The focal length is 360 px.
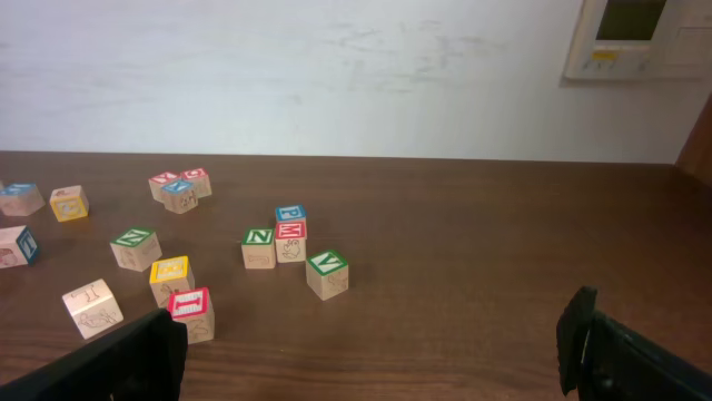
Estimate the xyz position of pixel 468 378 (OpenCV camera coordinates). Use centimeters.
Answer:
(8.8, 13.5, 27.1)

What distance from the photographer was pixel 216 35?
53.7 centimetres

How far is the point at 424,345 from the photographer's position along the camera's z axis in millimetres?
296

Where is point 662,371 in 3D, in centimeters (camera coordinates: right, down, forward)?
(5.4, 3.0, 6.3)

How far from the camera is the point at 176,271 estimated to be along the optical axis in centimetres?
32.4

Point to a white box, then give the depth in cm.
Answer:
(634,40), 53.1 cm

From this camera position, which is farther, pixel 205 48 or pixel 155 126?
pixel 155 126

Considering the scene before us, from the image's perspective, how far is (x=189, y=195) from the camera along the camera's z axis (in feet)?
1.522

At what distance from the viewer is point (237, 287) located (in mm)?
350

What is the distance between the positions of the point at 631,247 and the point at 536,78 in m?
0.290

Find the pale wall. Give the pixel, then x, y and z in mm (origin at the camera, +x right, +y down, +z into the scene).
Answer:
[333,77], at (-31, -191, 567)

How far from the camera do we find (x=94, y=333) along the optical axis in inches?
11.67

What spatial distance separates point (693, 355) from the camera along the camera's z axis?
293 millimetres

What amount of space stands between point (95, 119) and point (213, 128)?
0.646 feet

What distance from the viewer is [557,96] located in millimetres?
579

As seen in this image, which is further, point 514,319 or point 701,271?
point 701,271

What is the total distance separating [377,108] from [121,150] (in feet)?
1.483

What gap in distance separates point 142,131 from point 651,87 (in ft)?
2.750
